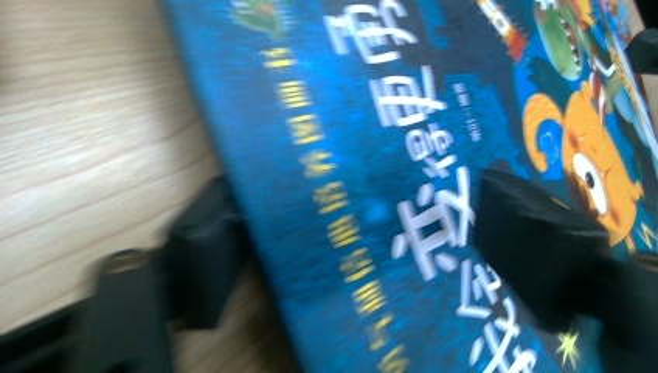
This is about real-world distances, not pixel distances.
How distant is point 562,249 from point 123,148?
0.108 m

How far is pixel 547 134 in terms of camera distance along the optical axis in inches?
6.02

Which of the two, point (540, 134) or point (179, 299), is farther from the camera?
point (540, 134)

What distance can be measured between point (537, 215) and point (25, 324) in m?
0.114

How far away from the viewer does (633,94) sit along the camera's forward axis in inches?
8.88

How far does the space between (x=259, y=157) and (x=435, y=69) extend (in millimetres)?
66

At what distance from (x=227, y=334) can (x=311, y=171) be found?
2.19 inches

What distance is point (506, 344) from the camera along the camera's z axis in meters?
0.099

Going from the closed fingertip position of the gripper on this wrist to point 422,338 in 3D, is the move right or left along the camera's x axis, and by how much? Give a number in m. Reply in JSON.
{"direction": "right", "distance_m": 0.018}

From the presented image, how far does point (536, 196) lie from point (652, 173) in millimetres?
208

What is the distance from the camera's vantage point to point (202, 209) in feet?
0.233

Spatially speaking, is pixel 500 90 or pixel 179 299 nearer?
pixel 179 299

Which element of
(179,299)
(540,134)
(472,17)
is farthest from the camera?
(540,134)

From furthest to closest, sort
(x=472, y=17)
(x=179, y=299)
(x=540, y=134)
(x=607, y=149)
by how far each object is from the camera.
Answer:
(x=607, y=149) → (x=540, y=134) → (x=472, y=17) → (x=179, y=299)

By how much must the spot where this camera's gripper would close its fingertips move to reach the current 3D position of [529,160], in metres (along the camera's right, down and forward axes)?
(0.070, -0.012, 0.022)

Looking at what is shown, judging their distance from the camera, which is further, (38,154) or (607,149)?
(607,149)

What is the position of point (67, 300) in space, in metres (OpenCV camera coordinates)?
(-0.063, 0.027, 0.080)

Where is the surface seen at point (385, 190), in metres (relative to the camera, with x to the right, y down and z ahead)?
(0.015, 0.001, 0.088)

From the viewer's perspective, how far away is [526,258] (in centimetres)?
7.4

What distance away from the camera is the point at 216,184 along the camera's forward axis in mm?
90

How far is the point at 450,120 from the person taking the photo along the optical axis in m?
0.105

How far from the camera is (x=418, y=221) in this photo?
101mm

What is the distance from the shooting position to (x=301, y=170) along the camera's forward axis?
78 millimetres

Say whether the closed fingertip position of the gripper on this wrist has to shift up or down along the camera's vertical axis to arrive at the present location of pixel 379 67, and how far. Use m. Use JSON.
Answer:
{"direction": "up", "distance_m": 0.035}

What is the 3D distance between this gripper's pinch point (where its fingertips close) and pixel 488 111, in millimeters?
56

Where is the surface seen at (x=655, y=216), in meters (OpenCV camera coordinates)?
(0.198, 0.018, 0.203)

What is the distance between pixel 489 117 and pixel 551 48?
0.089 m
